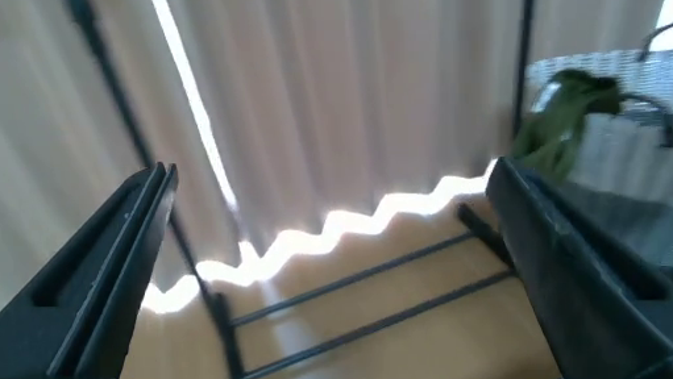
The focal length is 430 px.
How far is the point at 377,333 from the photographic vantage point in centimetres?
100.3

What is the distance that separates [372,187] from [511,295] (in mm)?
438

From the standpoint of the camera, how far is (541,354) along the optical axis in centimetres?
92.1

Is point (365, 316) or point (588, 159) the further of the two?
point (365, 316)

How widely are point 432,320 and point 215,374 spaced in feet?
1.67

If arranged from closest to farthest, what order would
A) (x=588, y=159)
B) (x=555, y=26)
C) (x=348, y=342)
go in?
(x=588, y=159)
(x=348, y=342)
(x=555, y=26)

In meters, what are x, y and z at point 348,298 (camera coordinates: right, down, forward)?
(0.024, 0.271, 1.087)

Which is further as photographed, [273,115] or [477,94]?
[477,94]

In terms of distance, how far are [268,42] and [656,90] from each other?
83.6 centimetres

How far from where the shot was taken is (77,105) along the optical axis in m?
0.83

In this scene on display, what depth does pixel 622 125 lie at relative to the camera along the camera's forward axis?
30.03 inches

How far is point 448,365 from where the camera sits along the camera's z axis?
0.93 metres

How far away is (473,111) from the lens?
1.23m

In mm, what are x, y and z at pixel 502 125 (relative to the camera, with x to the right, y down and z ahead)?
(474, -187, 1303)

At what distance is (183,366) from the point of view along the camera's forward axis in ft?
3.19

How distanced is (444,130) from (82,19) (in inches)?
37.12

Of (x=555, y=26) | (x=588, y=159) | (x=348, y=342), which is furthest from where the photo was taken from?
(x=555, y=26)

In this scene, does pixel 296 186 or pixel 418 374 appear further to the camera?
pixel 296 186

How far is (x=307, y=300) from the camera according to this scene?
109.3 cm

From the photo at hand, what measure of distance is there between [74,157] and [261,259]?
54.5 cm

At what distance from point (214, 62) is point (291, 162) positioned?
31.2cm

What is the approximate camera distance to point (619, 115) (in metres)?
0.77

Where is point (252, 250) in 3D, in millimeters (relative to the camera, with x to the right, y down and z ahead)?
(-241, 169, 1188)
